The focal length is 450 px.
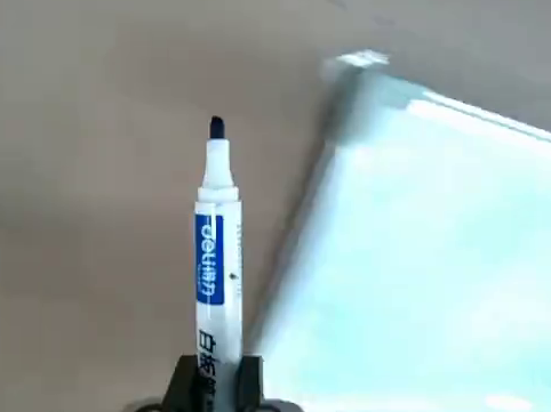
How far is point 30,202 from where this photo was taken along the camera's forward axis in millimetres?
240

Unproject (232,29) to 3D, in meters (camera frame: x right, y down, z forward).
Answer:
(-0.023, -0.093, 0.238)

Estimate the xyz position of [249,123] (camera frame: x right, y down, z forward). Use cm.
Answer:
(-1.5, -4.8, 26.3)

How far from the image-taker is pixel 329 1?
249 mm

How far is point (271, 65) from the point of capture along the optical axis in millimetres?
253

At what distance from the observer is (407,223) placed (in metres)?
0.322

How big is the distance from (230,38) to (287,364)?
0.241m

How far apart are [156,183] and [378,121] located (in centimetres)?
14.0

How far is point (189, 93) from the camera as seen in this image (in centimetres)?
24.5

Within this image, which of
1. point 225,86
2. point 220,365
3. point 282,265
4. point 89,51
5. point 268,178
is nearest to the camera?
point 220,365

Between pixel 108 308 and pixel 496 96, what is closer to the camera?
pixel 108 308

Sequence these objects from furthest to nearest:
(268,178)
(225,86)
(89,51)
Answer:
(268,178), (225,86), (89,51)

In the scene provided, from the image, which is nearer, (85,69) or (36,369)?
(85,69)

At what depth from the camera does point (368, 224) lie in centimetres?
31.1

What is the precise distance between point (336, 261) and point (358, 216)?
0.120 ft

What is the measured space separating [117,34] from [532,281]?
0.387m

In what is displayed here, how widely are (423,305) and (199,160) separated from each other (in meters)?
0.224

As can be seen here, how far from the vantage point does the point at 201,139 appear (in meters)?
0.258

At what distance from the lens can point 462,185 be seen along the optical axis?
32.3 cm

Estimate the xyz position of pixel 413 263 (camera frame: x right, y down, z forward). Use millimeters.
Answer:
(104, 44, 341)

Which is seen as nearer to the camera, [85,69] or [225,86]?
[85,69]

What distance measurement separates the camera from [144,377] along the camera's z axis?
12.48 inches

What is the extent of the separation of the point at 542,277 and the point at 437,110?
0.720 feet
